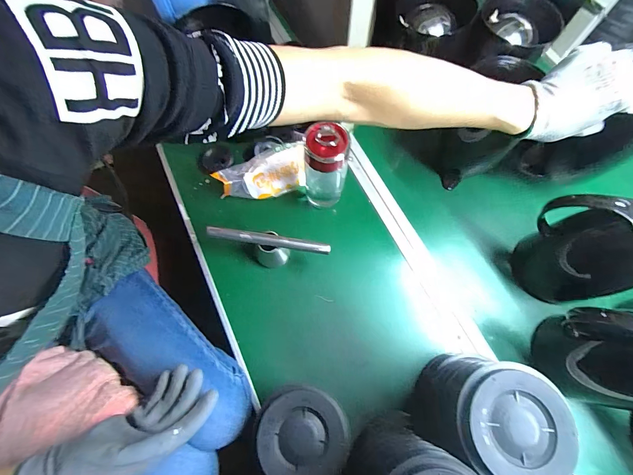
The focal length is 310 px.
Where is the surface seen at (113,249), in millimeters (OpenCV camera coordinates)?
(-340, 19, 516)

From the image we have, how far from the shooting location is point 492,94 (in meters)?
0.319

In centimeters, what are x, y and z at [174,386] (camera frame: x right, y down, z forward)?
(-17.8, 18.6, 38.4)

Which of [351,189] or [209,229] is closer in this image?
[209,229]

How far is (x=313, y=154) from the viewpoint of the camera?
0.428 meters

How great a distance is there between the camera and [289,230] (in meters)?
0.579

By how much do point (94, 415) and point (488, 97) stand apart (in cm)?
58.0

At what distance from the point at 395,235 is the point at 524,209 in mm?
236

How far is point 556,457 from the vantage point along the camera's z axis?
30.6cm

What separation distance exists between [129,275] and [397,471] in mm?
458

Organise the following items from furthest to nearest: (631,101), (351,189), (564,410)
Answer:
(351,189) → (631,101) → (564,410)

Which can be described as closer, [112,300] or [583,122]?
[583,122]

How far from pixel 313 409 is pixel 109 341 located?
312 millimetres

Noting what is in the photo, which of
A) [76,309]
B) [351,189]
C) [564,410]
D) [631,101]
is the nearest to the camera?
[564,410]

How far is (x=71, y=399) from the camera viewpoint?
1.293ft

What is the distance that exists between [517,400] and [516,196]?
38.5 cm

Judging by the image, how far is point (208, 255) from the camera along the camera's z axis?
0.546m

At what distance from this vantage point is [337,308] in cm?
52.8

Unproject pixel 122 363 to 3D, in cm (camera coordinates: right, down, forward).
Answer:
(-28.7, 18.7, 45.6)

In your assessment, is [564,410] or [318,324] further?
[318,324]

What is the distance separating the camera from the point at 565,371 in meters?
0.447

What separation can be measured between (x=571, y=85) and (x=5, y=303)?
55.6 centimetres

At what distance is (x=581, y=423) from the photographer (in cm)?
51.1
